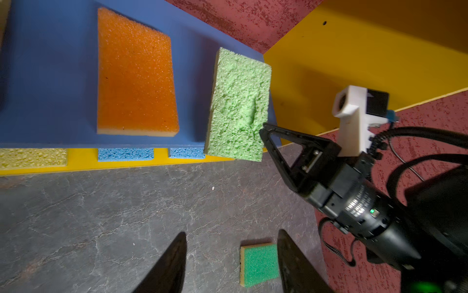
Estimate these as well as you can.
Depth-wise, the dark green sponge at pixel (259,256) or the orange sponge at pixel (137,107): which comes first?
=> orange sponge
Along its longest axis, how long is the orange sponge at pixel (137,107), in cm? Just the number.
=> 12
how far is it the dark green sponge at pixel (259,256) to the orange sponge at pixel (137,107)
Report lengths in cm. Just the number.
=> 40
